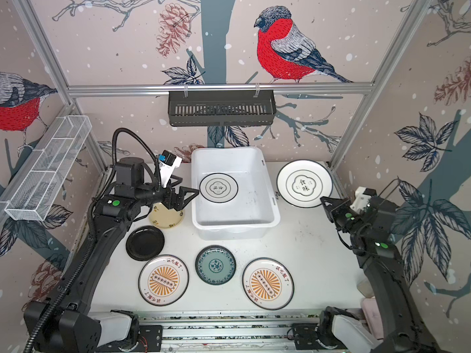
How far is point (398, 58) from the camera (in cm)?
84.0
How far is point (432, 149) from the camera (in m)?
0.695
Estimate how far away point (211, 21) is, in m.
0.804
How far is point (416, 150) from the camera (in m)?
0.753
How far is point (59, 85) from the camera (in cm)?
91.1
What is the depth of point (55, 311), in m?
0.390
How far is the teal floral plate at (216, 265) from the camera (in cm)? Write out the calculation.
Actual size ~ 15.2 cm
Edge pixels: (195, 265), (236, 265)
Size in the image = 236 - 195 = 41 px
Focal length ~ 240 px
Distance from the camera = focal length * actual size / size in the image = 240 * 15.2 / 41 = 89.0 cm
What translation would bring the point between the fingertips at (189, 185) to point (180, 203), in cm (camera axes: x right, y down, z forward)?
-2.0, 4.8, -8.5
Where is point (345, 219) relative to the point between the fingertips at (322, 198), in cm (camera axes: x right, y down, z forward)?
0.9, 5.0, -11.7
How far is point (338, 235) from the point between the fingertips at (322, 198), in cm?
14.6
